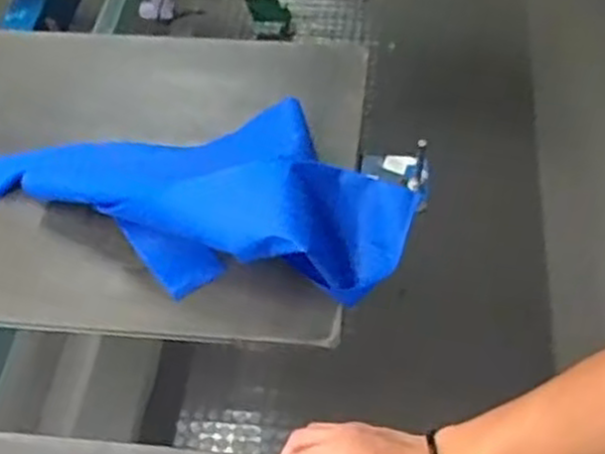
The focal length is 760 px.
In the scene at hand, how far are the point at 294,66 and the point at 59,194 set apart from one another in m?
0.328

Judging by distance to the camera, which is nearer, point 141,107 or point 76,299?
point 76,299

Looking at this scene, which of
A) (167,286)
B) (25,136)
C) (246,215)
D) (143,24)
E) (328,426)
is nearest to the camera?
(328,426)

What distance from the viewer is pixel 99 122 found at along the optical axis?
35.20 inches

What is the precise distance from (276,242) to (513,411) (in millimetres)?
235

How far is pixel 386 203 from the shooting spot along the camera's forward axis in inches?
28.01

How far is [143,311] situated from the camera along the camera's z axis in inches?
28.32

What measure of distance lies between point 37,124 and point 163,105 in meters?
0.142

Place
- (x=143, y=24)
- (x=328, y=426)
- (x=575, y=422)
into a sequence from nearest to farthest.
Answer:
(x=575, y=422) < (x=328, y=426) < (x=143, y=24)

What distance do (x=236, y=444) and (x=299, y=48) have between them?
2.954 feet

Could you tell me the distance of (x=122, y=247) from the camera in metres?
0.776

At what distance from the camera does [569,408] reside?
51.6 cm

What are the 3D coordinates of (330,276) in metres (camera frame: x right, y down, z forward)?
(0.025, 0.044, 0.681)

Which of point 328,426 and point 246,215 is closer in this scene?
point 328,426

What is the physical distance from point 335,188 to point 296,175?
0.044 meters

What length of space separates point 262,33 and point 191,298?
1709mm

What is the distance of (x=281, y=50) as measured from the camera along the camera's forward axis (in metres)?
0.936

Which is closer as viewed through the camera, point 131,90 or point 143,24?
point 131,90

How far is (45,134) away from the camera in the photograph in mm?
881

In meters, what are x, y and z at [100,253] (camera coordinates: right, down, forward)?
(-0.202, 0.027, 0.775)

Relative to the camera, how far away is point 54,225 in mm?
785

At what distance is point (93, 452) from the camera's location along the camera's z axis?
2.105ft

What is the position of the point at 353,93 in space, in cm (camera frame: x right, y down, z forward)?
(6.3, -16.6, 95.4)
